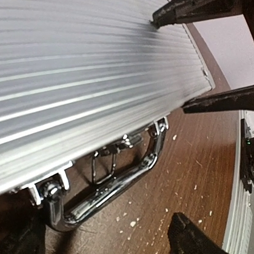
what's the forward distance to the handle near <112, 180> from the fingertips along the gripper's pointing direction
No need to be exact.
4cm
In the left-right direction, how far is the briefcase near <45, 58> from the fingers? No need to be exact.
left: 2cm
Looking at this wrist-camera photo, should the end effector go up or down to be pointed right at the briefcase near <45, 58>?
up
